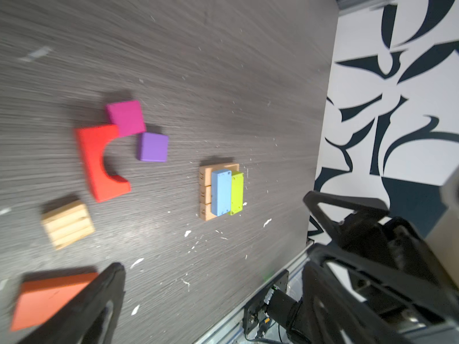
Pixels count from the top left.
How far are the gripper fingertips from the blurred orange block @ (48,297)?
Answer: 17 cm
